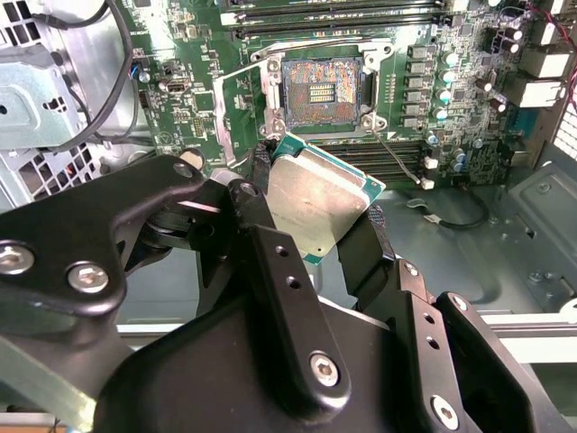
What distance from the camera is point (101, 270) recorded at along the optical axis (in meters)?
0.066

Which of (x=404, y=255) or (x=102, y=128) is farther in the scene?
(x=102, y=128)

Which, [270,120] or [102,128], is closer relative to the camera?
[270,120]

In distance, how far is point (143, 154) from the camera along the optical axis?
32.6cm

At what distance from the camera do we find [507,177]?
0.992 ft

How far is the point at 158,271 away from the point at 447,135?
9.87 inches

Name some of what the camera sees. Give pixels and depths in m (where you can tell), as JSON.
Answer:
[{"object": "cpu", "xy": [317, 201], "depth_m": 0.144}, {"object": "thin wire lever", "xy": [396, 157]}]

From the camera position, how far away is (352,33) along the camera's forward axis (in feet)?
0.812

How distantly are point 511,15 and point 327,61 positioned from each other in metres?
0.126

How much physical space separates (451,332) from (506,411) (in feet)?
0.080

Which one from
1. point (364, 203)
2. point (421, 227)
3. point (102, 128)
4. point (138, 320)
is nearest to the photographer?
point (364, 203)

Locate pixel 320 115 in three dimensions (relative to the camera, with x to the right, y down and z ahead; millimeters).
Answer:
(26, -79, 282)

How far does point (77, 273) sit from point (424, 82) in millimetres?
270

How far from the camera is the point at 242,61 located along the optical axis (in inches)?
10.35

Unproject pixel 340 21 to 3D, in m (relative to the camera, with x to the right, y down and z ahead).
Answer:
(0.036, -0.133, 0.243)

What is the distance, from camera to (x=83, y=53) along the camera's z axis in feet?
0.892

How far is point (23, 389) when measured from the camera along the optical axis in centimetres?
5.4

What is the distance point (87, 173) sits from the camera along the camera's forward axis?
310mm
